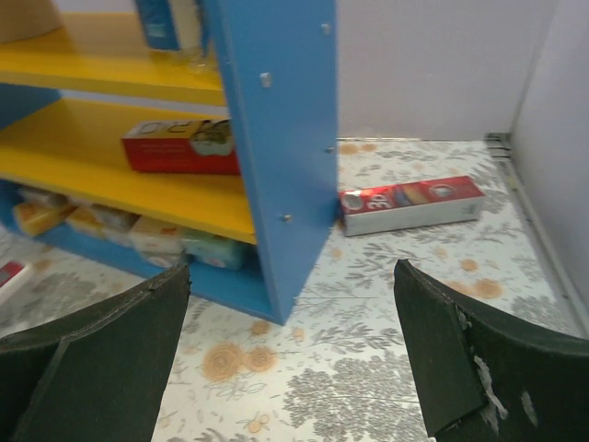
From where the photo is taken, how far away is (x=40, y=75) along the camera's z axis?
0.967 ft

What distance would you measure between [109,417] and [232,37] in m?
0.196

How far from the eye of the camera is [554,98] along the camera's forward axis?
1.739 feet

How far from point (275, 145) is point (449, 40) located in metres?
0.474

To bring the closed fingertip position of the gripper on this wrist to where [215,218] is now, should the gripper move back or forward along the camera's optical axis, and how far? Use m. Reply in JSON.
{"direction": "forward", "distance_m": 0.193}

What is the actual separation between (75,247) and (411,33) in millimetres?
625

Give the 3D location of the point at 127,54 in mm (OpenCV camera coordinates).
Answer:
(-146, -148, 312)

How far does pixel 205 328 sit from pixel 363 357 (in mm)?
182

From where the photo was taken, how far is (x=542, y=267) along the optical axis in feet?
1.466

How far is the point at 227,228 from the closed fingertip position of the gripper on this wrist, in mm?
193

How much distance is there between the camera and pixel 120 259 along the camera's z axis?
496 mm

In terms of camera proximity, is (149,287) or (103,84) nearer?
(149,287)

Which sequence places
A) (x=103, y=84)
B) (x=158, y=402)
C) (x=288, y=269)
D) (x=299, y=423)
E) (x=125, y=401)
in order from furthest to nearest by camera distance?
(x=288, y=269), (x=299, y=423), (x=103, y=84), (x=158, y=402), (x=125, y=401)

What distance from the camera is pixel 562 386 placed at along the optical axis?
0.183 feet

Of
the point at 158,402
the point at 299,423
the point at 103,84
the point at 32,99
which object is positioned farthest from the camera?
the point at 32,99

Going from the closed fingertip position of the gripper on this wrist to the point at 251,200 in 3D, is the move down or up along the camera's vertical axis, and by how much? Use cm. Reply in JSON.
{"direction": "up", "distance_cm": 3.9}

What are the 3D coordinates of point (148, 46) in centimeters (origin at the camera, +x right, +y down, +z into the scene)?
(-12.7, -15.5, 31.2)

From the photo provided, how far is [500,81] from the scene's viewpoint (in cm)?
62.1

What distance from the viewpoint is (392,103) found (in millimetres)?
677

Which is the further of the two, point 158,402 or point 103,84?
point 103,84

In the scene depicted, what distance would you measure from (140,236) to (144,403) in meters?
0.377

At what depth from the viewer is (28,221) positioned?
21.13 inches

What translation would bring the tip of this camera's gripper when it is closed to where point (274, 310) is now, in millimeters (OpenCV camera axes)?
(-21, 75, 248)

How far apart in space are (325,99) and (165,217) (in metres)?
0.199

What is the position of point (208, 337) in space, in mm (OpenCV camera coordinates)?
(-99, 128, 411)

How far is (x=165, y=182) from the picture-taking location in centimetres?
39.1

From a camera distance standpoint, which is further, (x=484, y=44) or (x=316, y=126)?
(x=484, y=44)
